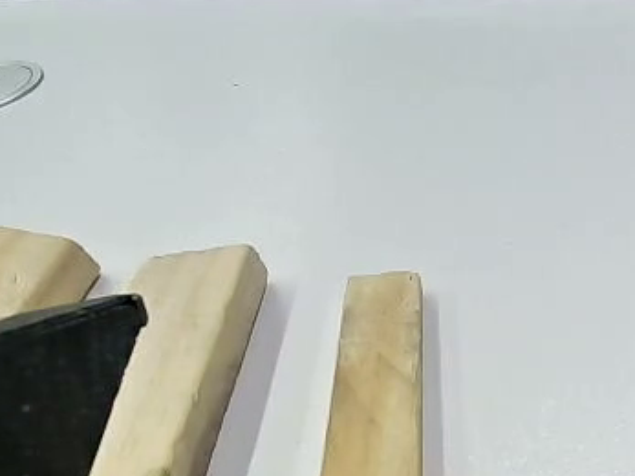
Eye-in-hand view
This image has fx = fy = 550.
### Depth to point x=615, y=310, please. In centimeters, please. Just the number.
17.1

### What depth would a depth sensor at the camera report for point x=4, y=237? In centimeters, please. Just the number.
21.0

### depth from camera for point x=4, y=77
In centimeters, please. Just the number.
37.1

### I'm trying to figure out if point x=363, y=140 or point x=79, y=467 is closer to the camera. Which?
point x=79, y=467

### Estimate the camera's range to point x=209, y=41. In centimeters, please. Just the number.
37.0

### Point x=235, y=213 is how far from the camera? In centimeters, please. Just the number.
24.1

### Distance of point x=363, y=140 relative to point x=4, y=237? In centimeters, please. Just the number.
14.7

